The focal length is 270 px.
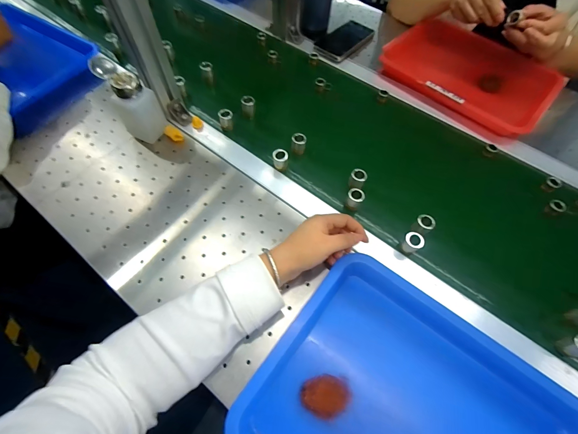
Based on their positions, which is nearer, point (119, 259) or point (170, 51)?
point (119, 259)

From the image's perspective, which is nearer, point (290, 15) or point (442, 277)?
point (442, 277)

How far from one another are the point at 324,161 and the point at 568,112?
581 mm

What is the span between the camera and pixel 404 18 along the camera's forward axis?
0.685 m

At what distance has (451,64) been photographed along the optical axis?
58.3 cm

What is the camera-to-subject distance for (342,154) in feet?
1.648

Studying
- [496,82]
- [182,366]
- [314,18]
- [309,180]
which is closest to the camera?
[182,366]

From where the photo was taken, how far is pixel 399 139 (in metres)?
0.510

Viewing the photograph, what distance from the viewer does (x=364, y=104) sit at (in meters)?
0.545

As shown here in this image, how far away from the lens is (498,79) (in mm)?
557

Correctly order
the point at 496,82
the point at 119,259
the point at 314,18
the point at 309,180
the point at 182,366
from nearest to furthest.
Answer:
the point at 182,366
the point at 119,259
the point at 309,180
the point at 496,82
the point at 314,18

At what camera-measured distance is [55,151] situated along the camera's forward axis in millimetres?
455

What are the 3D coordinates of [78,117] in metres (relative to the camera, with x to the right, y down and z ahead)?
(-0.386, -0.183, 0.500)

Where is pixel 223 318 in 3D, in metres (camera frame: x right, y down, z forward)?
(-0.069, 0.107, 0.288)

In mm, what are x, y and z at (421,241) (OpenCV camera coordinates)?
(182, 33, 376)

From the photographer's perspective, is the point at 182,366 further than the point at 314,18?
No

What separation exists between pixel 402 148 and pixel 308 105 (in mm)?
201

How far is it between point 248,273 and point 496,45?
741mm

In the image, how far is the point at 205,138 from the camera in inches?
18.99

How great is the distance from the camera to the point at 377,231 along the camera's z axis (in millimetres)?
416

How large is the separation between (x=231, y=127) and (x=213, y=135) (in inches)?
1.40

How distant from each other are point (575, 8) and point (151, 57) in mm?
811

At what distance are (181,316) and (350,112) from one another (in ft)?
1.532
